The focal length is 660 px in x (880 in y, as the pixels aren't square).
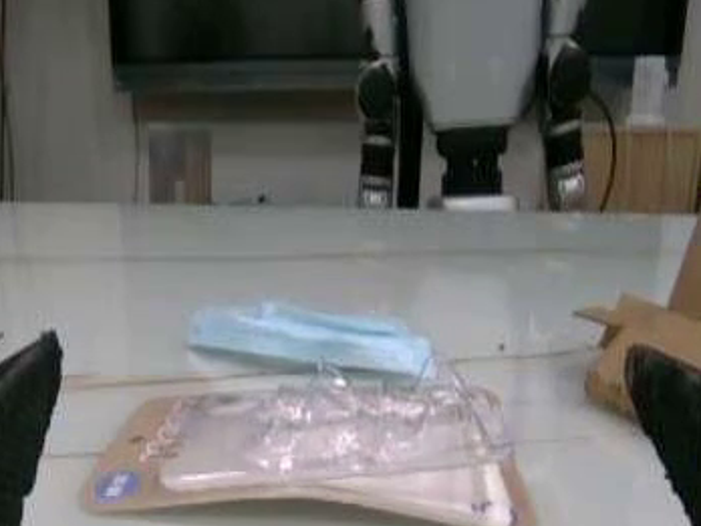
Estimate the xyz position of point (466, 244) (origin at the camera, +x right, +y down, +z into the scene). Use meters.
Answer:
(0.126, -0.013, 0.758)

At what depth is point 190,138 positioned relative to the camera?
210.4 cm

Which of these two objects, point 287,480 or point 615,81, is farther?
point 615,81

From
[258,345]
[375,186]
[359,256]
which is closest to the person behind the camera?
[258,345]

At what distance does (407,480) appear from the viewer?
0.279 m

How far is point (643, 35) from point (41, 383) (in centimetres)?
252.6

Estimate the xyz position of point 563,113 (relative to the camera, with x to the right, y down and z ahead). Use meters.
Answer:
(0.319, -0.167, 1.069)

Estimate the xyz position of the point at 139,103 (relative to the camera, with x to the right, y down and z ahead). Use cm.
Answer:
(-86.7, -48.7, 265.4)

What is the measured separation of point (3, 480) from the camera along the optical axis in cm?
8.6

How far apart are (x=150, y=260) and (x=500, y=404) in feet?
1.393

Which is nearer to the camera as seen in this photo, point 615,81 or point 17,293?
point 17,293

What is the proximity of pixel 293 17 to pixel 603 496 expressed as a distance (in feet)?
7.611

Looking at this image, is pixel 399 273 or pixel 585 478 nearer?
pixel 585 478

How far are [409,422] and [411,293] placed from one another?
0.243 metres

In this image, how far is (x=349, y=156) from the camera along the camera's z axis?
2.616m

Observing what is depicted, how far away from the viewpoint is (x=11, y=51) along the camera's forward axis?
8.757 ft

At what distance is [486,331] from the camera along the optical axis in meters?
0.482

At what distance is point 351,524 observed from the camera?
0.854ft

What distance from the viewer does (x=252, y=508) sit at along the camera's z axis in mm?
266

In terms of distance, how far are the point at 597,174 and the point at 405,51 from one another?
129.0 centimetres

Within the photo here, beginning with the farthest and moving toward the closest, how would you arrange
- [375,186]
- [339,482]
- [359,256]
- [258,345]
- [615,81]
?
[615,81] > [375,186] > [359,256] > [258,345] > [339,482]

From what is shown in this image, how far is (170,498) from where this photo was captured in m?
0.260

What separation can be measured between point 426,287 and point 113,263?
0.317 metres
